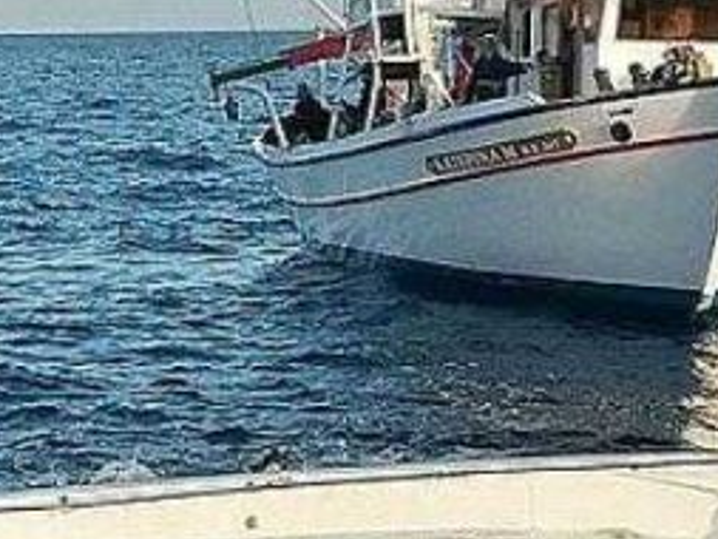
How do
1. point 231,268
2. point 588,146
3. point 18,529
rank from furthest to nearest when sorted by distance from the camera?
1. point 231,268
2. point 588,146
3. point 18,529

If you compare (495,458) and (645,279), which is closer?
(495,458)

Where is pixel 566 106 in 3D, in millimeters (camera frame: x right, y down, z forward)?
(2779, -2191, 31482)

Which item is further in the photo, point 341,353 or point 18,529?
point 341,353

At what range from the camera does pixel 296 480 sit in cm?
1830

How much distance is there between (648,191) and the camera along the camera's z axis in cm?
3132

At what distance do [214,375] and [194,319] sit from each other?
19.4 ft

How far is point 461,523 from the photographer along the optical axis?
59.6 feet

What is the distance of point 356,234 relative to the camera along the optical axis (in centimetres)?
3932

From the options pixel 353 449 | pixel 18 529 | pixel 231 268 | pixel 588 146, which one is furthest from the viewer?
pixel 231 268

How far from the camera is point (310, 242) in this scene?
4330 centimetres

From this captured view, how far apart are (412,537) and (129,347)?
15051 mm

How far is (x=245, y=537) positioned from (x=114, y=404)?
994 centimetres

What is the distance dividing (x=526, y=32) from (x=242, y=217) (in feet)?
56.1

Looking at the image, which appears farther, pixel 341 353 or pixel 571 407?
pixel 341 353

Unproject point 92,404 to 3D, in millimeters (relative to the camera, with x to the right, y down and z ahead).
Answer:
(-3121, 1586, 27792)

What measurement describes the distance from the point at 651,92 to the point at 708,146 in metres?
1.04

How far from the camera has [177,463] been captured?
78.3 ft

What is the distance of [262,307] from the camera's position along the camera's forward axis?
37.0 meters

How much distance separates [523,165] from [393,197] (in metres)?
4.44

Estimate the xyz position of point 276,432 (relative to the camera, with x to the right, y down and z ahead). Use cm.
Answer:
(-90, 179, 2580)

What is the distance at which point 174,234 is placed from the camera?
48916 millimetres

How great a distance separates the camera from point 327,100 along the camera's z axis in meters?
46.8
